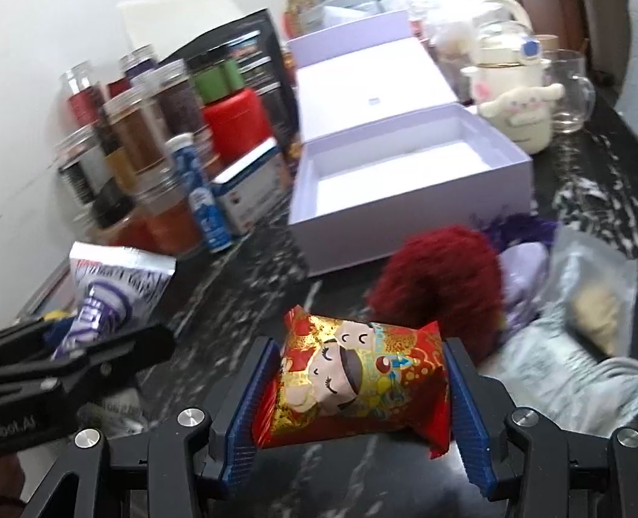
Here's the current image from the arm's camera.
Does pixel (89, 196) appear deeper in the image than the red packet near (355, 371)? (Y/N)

Y

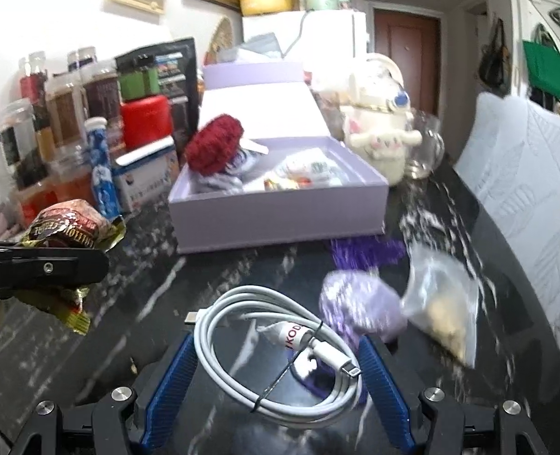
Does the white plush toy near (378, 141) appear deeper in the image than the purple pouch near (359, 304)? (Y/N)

Y

